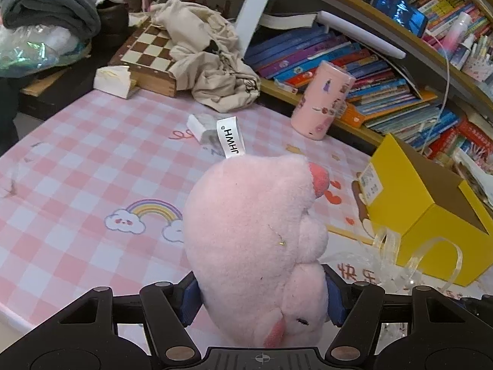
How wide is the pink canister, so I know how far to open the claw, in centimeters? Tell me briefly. About 8.0 cm.
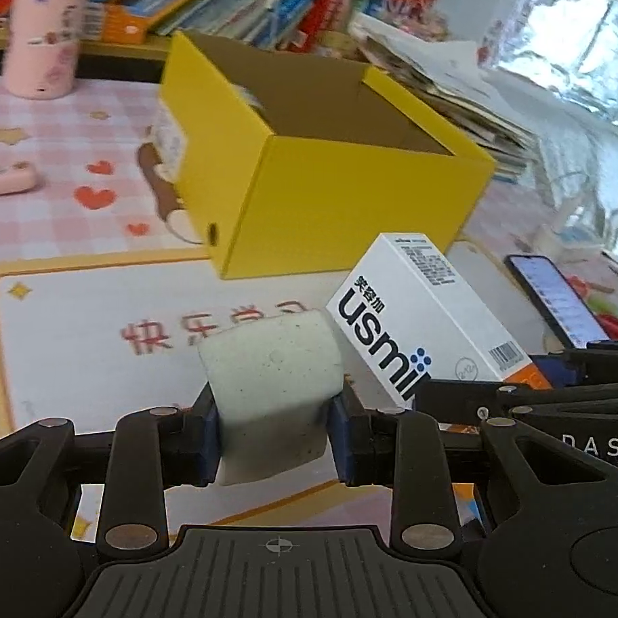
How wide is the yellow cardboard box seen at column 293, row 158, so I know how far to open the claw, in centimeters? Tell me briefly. About 30.0 cm.
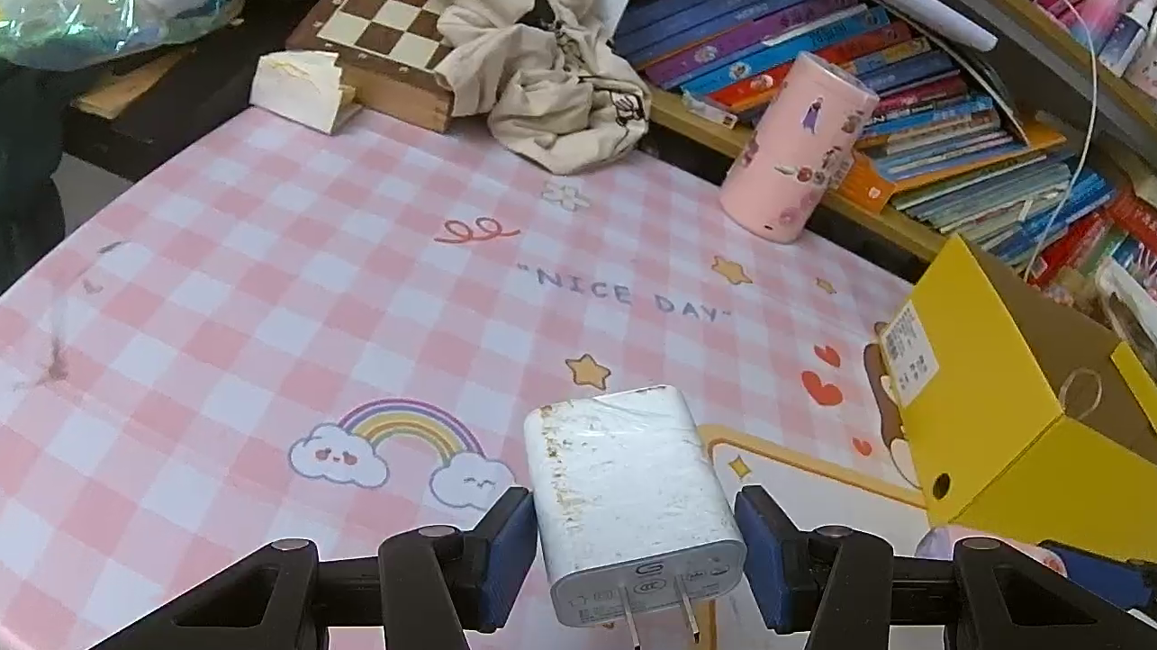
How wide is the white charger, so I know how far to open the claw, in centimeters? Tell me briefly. About 4.0 cm.
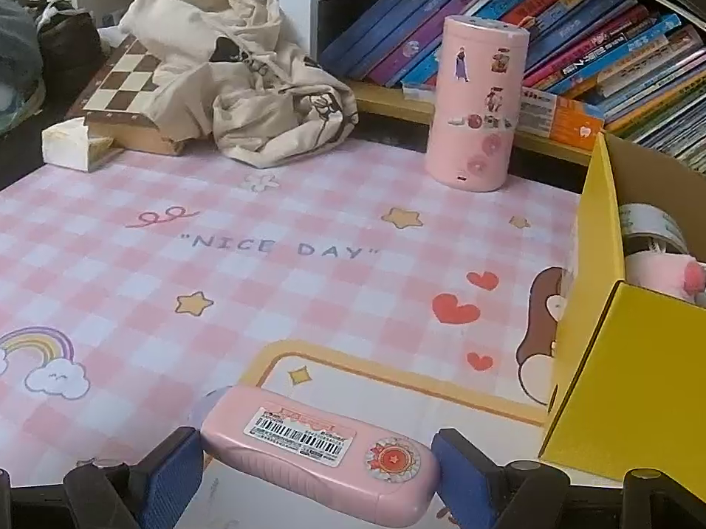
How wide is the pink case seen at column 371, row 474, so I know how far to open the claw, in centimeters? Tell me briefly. About 2.3 cm.
